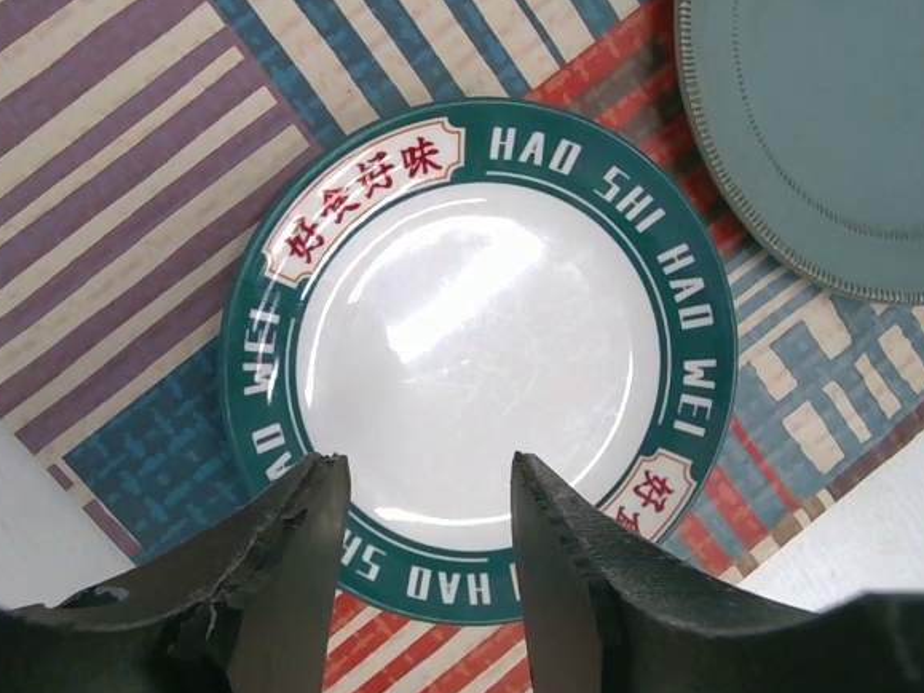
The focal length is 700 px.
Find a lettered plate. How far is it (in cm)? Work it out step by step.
Pixel: (481, 308)
Edge pixels: (248, 483), (700, 226)
Size in the image = sqrt((700 - 248)^2 + (483 - 226)^2) = 520 px
Physical size ≈ 19.7 cm
Depth = focal length * physical size / size in the image = 700 * 19.7 / 520 = 26.5 cm
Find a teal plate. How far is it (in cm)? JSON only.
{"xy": [894, 117], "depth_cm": 28.8}
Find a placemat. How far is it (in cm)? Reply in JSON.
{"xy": [48, 165], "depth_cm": 25.2}
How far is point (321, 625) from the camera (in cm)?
11.8
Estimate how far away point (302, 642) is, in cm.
10.3
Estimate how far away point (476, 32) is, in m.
0.267
